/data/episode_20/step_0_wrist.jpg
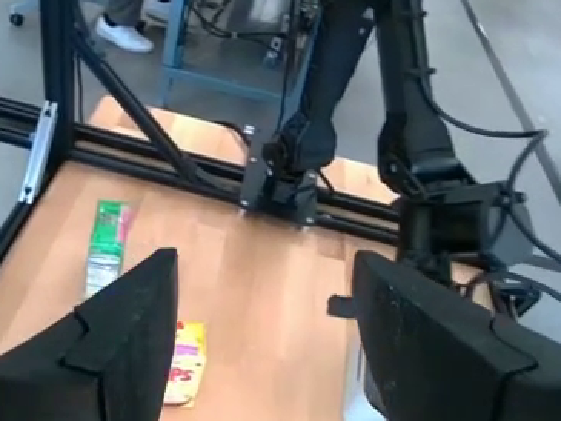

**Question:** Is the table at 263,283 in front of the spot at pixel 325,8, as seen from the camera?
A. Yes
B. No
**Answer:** B

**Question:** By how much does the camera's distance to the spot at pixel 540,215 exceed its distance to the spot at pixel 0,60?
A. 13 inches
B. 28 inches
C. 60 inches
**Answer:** A

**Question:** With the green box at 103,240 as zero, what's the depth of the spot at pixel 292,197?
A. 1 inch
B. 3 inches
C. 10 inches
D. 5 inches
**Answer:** C

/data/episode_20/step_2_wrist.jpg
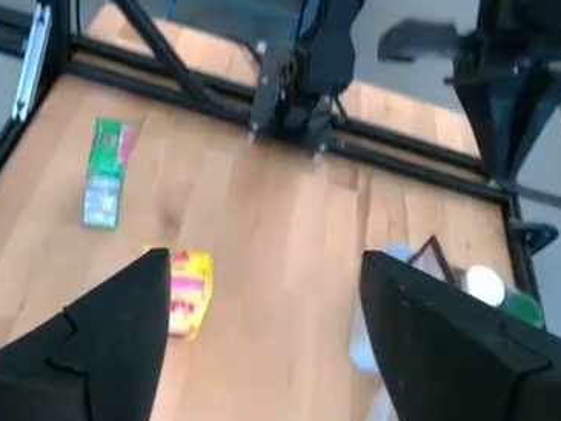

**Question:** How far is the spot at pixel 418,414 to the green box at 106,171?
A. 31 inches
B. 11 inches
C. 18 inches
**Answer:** C

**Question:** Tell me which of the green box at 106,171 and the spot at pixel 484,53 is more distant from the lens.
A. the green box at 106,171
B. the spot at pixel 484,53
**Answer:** A

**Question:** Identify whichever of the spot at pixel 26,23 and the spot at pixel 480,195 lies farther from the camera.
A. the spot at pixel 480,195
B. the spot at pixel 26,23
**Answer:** A

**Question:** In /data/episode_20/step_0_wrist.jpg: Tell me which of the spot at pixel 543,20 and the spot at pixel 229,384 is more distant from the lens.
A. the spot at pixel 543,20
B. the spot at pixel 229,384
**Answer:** A

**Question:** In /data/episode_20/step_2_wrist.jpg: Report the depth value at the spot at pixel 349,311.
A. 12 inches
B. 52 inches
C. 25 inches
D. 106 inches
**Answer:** C

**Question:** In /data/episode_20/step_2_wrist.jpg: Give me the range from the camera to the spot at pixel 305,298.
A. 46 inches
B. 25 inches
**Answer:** B

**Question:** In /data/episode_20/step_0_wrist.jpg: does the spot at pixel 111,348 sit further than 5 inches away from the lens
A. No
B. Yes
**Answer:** A

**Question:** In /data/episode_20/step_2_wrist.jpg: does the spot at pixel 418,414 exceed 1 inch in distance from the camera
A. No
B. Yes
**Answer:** B

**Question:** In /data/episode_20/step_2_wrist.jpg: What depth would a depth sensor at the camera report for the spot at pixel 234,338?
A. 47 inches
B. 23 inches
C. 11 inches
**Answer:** B

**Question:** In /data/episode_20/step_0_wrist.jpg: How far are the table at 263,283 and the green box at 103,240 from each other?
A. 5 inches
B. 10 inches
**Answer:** B

